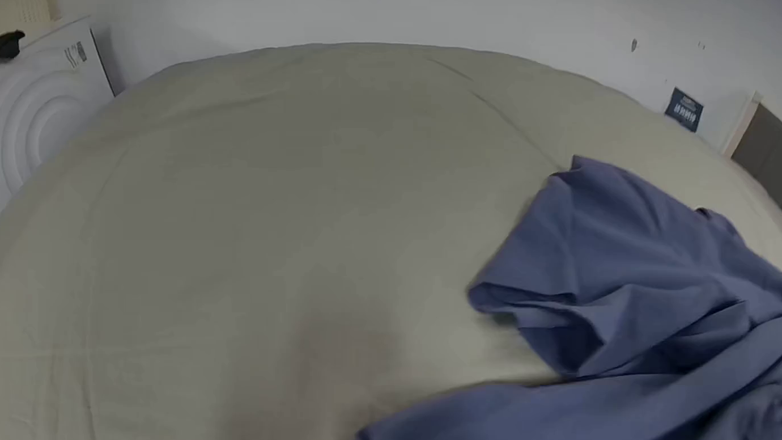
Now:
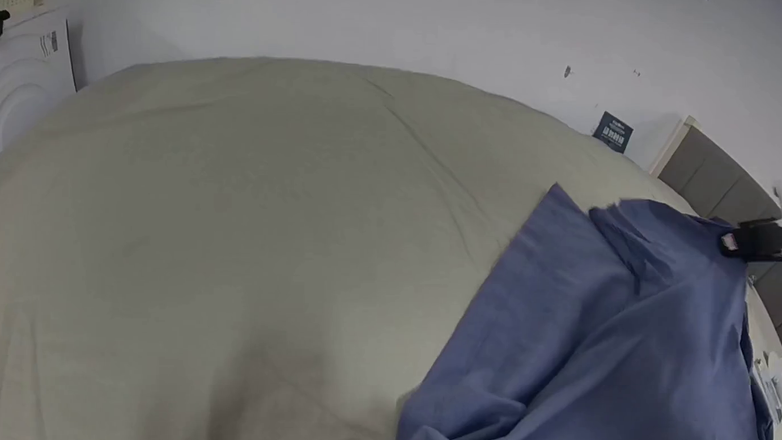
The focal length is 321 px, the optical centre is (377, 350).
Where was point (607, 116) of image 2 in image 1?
[677, 93]
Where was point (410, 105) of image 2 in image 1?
[489, 89]
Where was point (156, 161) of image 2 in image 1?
[214, 170]
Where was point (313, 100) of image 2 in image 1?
[383, 86]
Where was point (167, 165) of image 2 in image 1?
[229, 174]
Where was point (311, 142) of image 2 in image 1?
[395, 140]
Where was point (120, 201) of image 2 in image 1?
[179, 223]
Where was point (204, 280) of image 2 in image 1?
[298, 335]
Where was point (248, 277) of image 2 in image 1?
[353, 330]
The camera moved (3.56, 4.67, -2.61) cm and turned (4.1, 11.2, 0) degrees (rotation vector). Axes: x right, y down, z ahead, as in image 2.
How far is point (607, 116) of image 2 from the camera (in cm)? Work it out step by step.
In image 1: (677, 93)
Lens distortion: too large to triangulate
Depth by eye ~ 76.6 cm
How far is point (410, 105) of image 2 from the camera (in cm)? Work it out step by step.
In image 1: (489, 89)
Lens distortion: too large to triangulate
Depth by eye ~ 42.2 cm
